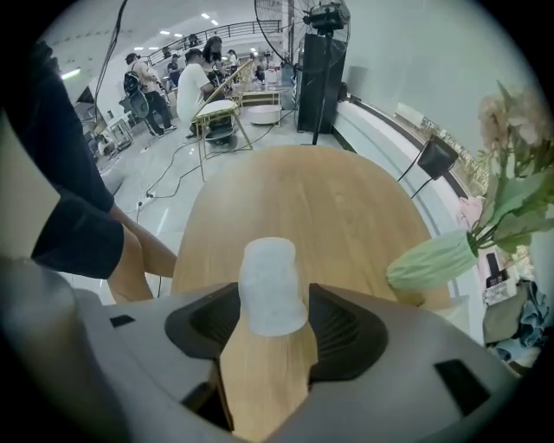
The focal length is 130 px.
How far off is the spot at pixel (232, 137) from whoever took this picture? Answer in a sentence. The distance between the camera and the spot at pixel (232, 137) comes out to 1.324m.
Let me know the depth of the spot at pixel (331, 170). Answer in a sentence. The distance between the lens and the spot at pixel (331, 170) is 0.279m.
What is the distance between the camera and the spot at pixel (243, 150)? Answer in a sentence. The spot at pixel (243, 150) appears at a camera distance of 1.160m.
I want to know how far the spot at pixel (279, 234) is from the camera. Answer in a sentence. Looking through the camera, the spot at pixel (279, 234) is about 0.197m away.
Let me know the depth of the spot at pixel (295, 163). Answer in a sentence. The camera is separated from the spot at pixel (295, 163) by 0.293m.
Is the distance from the camera to the spot at pixel (340, 236) greater than the distance to the spot at pixel (224, 207)? no
